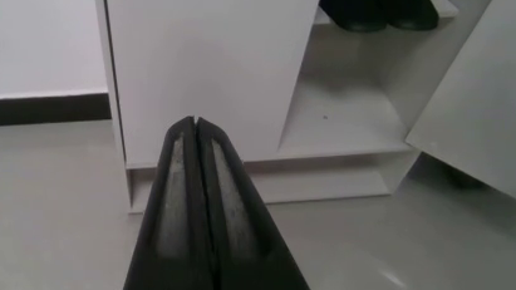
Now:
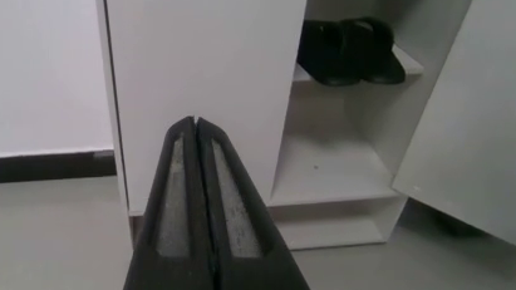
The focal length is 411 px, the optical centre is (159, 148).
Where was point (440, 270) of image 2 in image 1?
[443, 224]
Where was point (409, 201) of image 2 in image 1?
[422, 155]
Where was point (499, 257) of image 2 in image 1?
[504, 211]
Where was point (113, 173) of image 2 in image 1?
[108, 118]
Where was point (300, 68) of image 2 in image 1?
[321, 11]
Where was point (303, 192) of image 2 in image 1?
[310, 145]
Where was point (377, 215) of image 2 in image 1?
[385, 166]
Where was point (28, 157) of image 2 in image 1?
[17, 100]
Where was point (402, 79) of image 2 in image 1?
[434, 25]
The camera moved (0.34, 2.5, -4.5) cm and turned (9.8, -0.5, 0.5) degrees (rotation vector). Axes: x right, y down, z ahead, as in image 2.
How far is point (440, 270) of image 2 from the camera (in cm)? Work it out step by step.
Same point in image 1: (443, 224)
Lens distortion: too large to triangulate
Depth ≈ 64.1 cm
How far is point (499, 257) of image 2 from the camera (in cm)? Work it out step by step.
Same point in image 1: (504, 211)
Lens distortion: too large to triangulate
Depth ≈ 65.7 cm
